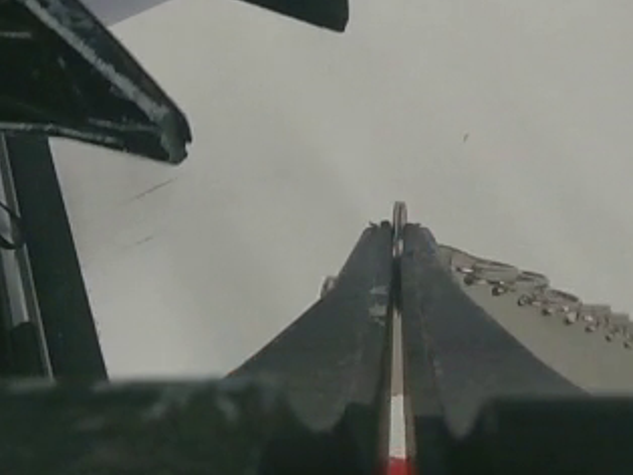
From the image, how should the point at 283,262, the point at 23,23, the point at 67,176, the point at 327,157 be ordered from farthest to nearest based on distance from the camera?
the point at 67,176, the point at 327,157, the point at 283,262, the point at 23,23

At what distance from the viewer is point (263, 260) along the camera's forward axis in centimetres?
51.7

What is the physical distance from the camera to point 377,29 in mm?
618

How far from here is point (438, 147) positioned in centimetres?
53.4

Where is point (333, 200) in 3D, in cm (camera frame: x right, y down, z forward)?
(1.2, -2.6, 53.0)

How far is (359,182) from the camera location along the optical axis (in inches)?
21.02

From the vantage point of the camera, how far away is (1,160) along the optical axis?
630 mm

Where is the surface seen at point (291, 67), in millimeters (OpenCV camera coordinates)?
(-19, -134, 615)

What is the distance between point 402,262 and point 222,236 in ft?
1.371

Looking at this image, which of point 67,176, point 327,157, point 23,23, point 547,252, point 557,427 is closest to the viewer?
point 557,427

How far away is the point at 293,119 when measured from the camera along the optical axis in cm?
58.3

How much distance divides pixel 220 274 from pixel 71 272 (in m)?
0.107

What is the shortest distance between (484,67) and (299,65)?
0.146m

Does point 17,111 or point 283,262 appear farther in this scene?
point 283,262

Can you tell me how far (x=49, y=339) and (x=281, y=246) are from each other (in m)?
0.156

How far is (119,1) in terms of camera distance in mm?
757

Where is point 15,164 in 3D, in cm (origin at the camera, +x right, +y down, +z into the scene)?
(-22.9, -5.8, 62.7)

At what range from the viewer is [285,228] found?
527 mm

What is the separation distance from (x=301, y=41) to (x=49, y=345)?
0.293 meters

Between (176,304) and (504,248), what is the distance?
0.685 feet

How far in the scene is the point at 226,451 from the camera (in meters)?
0.034

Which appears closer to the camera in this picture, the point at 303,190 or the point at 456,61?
the point at 303,190

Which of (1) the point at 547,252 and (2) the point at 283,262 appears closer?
(1) the point at 547,252
